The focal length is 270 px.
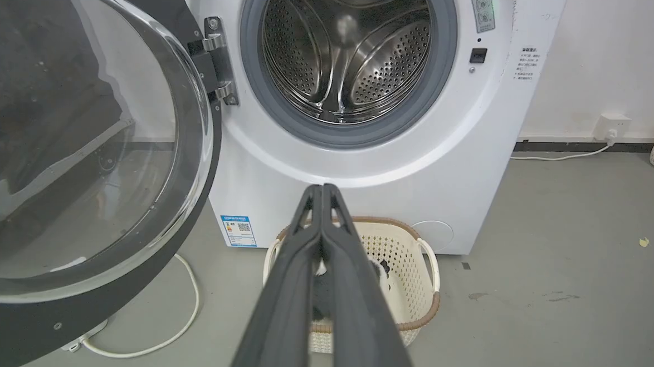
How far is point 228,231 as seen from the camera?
66.7cm

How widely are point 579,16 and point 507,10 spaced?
72.2cm

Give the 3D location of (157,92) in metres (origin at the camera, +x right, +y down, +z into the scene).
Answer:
(-0.209, -0.112, 0.328)

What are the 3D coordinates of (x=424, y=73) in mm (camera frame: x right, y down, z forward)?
(160, -182, 439)

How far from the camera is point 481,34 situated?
1.268ft

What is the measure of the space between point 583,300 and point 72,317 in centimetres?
91.3

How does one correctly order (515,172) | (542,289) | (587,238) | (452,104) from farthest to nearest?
1. (515,172)
2. (587,238)
3. (542,289)
4. (452,104)

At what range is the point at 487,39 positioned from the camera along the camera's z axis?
0.389 metres

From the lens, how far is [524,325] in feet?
1.786

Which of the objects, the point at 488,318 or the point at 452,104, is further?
the point at 488,318

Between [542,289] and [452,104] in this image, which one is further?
[542,289]

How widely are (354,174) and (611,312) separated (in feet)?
2.069

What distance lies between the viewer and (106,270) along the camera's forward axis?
261 mm

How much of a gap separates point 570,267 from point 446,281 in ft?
1.054

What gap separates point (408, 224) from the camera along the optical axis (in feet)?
1.878

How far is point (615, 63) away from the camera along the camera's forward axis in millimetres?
836

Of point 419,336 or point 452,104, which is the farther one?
point 419,336

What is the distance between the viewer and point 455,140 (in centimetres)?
47.7

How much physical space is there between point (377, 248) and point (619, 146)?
113.8 centimetres

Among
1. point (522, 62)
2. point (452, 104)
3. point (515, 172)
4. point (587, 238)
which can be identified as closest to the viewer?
point (522, 62)

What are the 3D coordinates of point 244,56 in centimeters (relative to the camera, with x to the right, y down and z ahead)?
(-13.6, -20.9, 43.7)

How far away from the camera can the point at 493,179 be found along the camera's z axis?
51.3 cm

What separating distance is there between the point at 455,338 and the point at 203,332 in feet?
1.683
